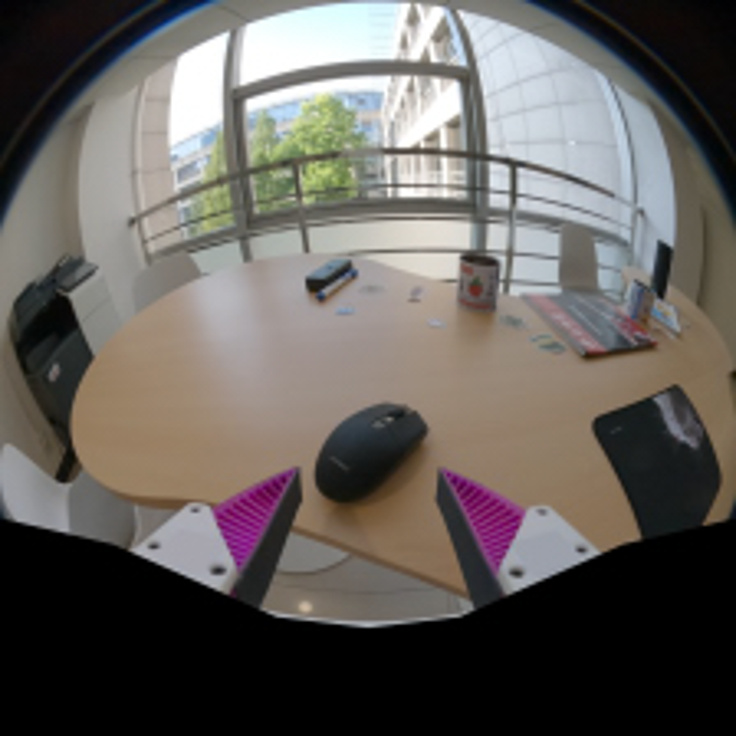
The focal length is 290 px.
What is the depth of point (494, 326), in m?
0.411
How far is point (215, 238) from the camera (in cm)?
165.8
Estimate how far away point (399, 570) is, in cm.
17.2
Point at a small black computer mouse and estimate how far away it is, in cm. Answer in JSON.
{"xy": [363, 448], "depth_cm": 21.3}
